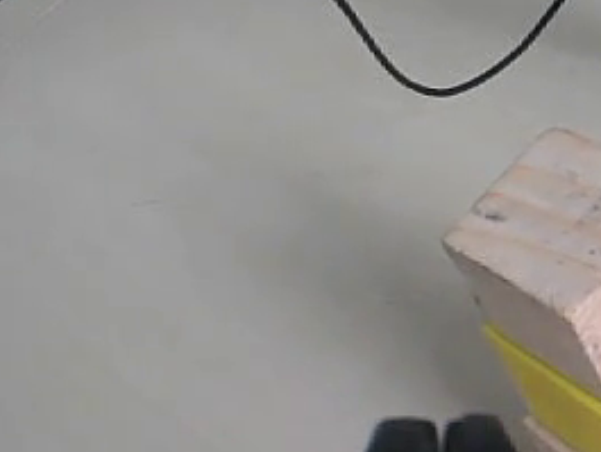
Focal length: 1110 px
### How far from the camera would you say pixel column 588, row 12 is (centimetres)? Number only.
63.4

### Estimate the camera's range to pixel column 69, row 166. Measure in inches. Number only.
29.9

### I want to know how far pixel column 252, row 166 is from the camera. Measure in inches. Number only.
26.7

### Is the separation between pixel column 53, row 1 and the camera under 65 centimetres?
Nope.

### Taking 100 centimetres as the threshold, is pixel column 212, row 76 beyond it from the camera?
Nope.

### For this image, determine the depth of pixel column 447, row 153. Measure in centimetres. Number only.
61.3

